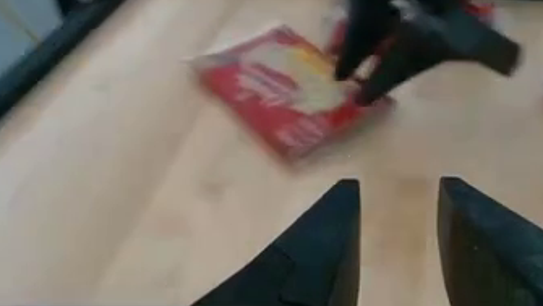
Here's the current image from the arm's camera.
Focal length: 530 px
The 3D distance between pixel (266, 292) and pixel (517, 28) comes to 19.9 inches.
The camera's distance to pixel (495, 255) comes out to 2.8 inches.
Pixel (47, 38) is at a depth of 20.6 inches.
The z-distance from the camera to pixel (255, 29) is 20.8 inches.
In this image, the depth of pixel (85, 146) is roughly 16.8 inches.
Relative to the camera, pixel (266, 292) sits at a depth of 2.5 inches.
From the viewpoint of this photo, pixel (517, 28) is 19.0 inches away.
